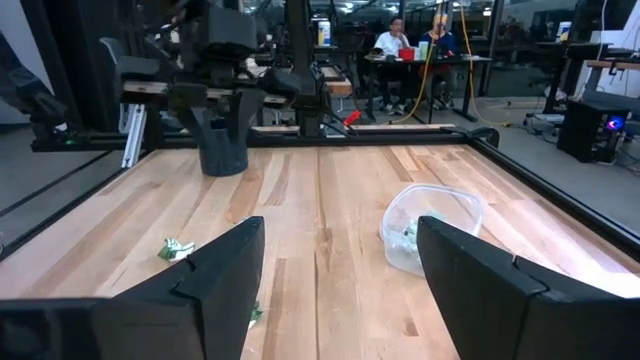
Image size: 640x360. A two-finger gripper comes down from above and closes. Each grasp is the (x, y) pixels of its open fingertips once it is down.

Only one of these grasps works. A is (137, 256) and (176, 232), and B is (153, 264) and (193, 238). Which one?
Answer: B

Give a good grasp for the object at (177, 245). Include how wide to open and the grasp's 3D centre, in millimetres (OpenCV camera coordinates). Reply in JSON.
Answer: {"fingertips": [[179, 239], [180, 267]], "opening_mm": 57, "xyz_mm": [-162, 86, 381]}

